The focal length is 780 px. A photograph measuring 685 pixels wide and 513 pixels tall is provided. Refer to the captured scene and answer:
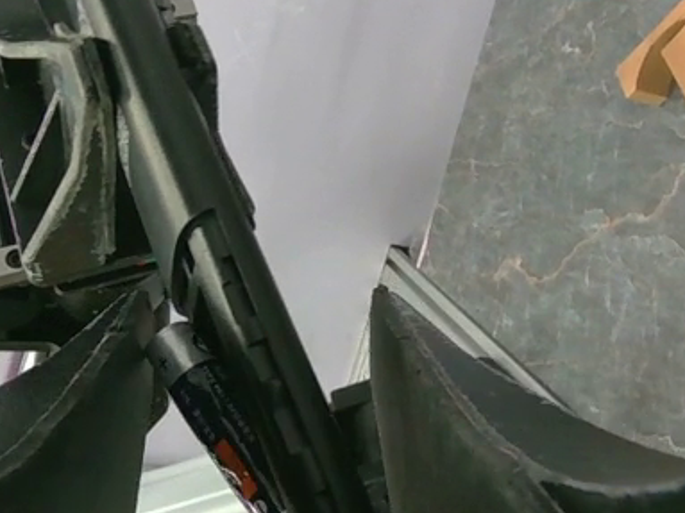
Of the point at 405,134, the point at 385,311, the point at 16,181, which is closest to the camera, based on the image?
the point at 385,311

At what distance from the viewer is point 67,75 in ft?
0.499

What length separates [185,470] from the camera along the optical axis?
1.665 ft

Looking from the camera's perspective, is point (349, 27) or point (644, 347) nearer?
point (644, 347)

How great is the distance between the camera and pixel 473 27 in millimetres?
741

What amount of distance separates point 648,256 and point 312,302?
391 mm

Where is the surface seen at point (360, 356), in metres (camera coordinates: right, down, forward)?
(0.017, 0.106, 0.843)

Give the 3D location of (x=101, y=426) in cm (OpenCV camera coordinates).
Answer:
(-3.1, 2.2, 9.8)

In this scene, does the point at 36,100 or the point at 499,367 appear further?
the point at 499,367

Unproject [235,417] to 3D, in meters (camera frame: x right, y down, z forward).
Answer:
(-0.017, 0.026, 0.124)

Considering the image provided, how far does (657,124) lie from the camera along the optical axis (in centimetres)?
49.3

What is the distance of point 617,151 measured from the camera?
1.707 ft

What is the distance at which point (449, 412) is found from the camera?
3.50 inches

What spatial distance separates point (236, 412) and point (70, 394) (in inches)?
1.48

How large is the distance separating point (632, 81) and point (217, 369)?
0.421 meters

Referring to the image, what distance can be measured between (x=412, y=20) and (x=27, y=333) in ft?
1.697

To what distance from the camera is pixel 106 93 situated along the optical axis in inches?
5.57

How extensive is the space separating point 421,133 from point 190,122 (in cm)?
65.2

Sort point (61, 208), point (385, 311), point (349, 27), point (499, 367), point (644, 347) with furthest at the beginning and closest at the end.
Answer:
point (349, 27), point (499, 367), point (644, 347), point (61, 208), point (385, 311)

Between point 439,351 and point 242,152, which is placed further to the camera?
point 242,152

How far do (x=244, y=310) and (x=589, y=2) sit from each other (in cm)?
52.5

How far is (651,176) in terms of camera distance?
1.613 ft

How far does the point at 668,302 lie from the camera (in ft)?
1.535
